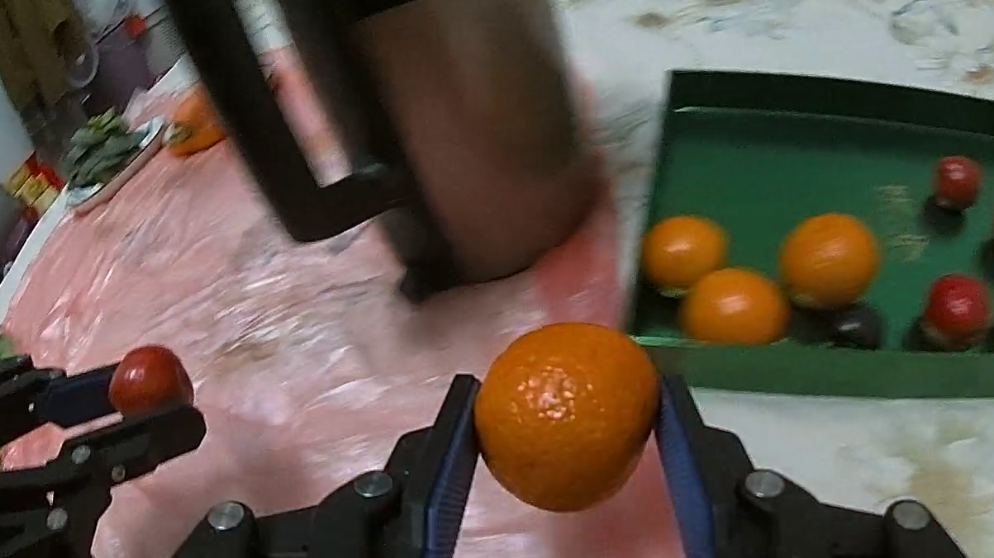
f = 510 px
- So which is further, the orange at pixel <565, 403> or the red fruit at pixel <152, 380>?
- The red fruit.
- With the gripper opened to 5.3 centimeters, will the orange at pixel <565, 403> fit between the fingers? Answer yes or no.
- Yes.
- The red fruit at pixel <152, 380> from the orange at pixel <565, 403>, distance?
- 13.8 centimeters.
